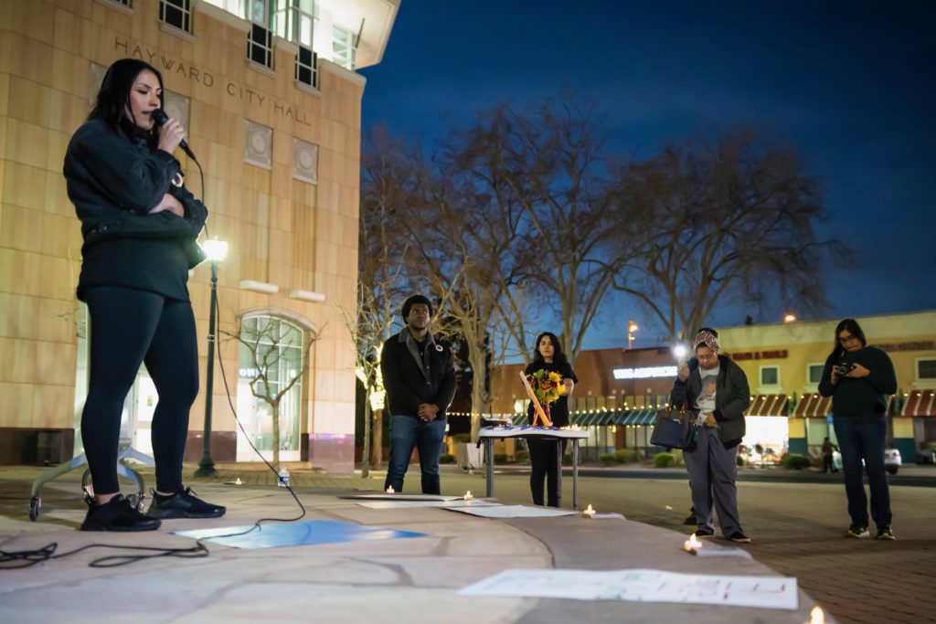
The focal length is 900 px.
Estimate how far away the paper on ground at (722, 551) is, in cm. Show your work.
Edge pixels: (685, 549), (748, 552)
True span: about 23.0 cm
Apparent span = sqrt((748 - 685)^2 + (552 - 549)^2) = 63 px
Distance from the camera = focal length * true span / apparent span = 900 * 23.0 / 63 = 328.6 cm
